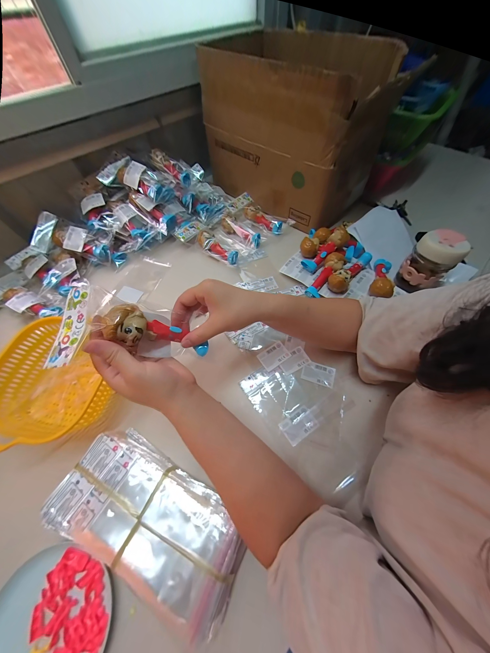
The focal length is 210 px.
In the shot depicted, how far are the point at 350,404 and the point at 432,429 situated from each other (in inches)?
6.83

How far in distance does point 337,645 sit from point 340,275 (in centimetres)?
46.2

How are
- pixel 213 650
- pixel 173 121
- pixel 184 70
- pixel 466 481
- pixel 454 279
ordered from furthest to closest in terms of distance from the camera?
pixel 173 121 → pixel 184 70 → pixel 454 279 → pixel 213 650 → pixel 466 481

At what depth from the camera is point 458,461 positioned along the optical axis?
166 millimetres

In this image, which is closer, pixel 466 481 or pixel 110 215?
pixel 466 481

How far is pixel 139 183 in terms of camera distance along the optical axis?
499 millimetres

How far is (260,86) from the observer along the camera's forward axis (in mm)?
405

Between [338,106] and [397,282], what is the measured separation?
35.6cm

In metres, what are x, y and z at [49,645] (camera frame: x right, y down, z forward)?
(-0.229, 0.374, 0.243)

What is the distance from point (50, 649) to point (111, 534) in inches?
4.85

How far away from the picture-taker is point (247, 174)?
59.2 cm

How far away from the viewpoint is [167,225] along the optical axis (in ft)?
1.754

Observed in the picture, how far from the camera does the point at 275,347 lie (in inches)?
16.84

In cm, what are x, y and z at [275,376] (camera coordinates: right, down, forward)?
(5.9, 9.7, 40.0)

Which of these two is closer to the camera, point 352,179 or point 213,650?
point 213,650

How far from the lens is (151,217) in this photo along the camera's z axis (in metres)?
0.535

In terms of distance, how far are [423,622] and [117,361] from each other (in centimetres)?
31.1

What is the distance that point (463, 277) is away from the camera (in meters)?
0.471

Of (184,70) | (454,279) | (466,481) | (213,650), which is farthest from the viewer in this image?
(184,70)

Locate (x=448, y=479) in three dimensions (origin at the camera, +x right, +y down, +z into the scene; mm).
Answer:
(162, 122, 165)

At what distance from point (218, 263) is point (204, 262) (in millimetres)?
41

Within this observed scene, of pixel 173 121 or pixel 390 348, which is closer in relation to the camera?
pixel 390 348

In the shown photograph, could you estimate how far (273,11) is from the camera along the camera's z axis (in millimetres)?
608
